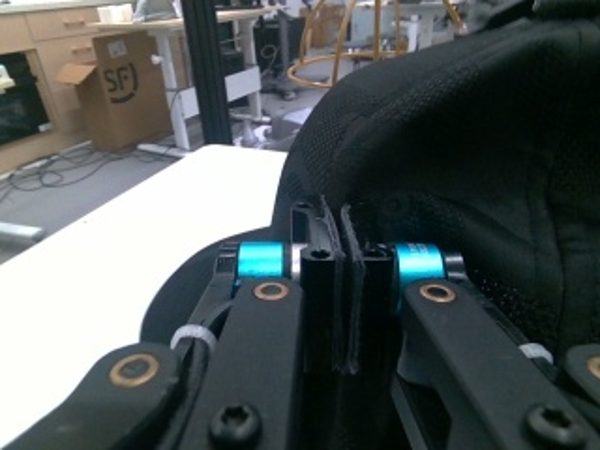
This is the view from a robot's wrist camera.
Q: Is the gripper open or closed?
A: The gripper is closed or very nearly closed.
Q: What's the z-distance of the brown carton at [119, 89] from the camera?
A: ~8.0 ft.
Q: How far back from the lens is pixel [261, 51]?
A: ~11.3 ft.
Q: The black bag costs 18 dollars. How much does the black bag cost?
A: It costs 18 dollars.
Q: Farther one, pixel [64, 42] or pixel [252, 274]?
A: Pixel [64, 42].
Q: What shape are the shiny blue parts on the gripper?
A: They are cylindrical.
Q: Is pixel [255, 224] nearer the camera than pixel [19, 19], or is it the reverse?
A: Pixel [255, 224].
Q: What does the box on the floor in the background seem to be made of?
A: It seems to be made of cardboard.
